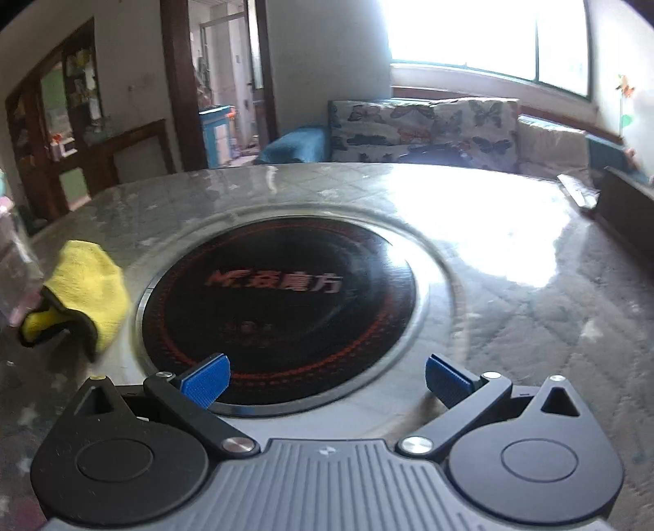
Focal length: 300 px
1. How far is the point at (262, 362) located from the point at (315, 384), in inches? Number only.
1.4
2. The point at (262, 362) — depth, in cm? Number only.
16.5
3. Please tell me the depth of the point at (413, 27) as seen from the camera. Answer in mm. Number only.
1770
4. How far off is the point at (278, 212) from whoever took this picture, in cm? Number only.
32.7
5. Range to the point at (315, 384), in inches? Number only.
5.9
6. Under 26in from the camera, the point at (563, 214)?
yes
